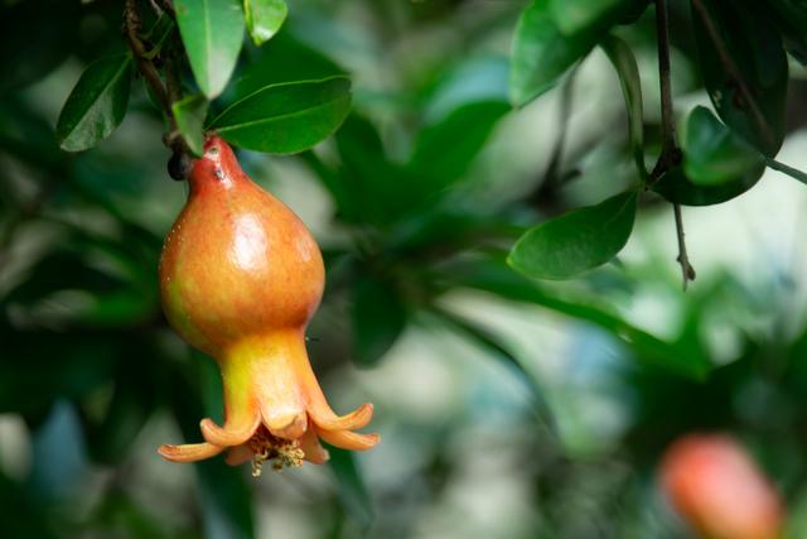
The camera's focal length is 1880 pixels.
The distance of the thin stem at x=682, y=249 from the unripe pomegranate at x=250, y=318 is about 89 millimetres.
Judging from the image, the unripe pomegranate at x=250, y=318 is about 64 millimetres long.
The true width of the unripe pomegranate at x=250, y=318 is 27 millimetres.
The maximum extent of the thin stem at x=682, y=249 is roughly 18 millimetres.
